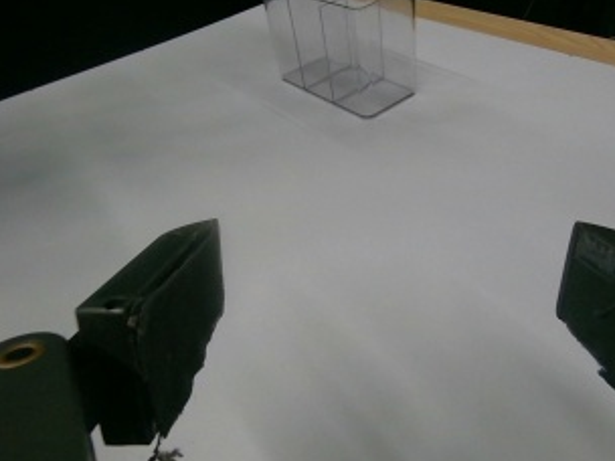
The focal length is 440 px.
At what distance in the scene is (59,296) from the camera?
10.57 inches

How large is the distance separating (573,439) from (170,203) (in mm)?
267

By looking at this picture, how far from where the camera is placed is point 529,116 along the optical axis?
12.37 inches

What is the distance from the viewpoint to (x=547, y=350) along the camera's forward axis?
0.187 m

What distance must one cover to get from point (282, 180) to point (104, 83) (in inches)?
11.32

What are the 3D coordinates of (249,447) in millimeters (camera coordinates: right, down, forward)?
(-23, 90, 185)

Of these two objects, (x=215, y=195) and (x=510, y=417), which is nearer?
(x=510, y=417)

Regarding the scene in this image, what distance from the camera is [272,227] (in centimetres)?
27.8

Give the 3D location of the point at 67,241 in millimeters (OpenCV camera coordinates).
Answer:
(-156, 7, 303)

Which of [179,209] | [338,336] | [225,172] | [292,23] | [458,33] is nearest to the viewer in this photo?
[338,336]

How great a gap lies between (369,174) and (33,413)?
0.260 meters

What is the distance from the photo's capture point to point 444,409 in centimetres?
17.9

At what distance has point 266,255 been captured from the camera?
0.856 feet

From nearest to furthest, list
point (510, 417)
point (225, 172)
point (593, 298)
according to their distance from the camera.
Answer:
point (593, 298)
point (510, 417)
point (225, 172)

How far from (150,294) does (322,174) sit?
9.52 inches

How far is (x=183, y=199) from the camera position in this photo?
31.4cm

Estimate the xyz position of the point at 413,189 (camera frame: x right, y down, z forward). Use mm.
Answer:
(69, -27, 280)

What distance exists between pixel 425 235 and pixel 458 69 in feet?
0.682

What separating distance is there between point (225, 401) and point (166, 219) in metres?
0.142

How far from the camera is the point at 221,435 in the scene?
19.1 centimetres

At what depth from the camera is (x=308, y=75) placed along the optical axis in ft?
1.247

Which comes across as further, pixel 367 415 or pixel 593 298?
pixel 367 415

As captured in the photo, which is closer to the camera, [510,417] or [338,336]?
[510,417]
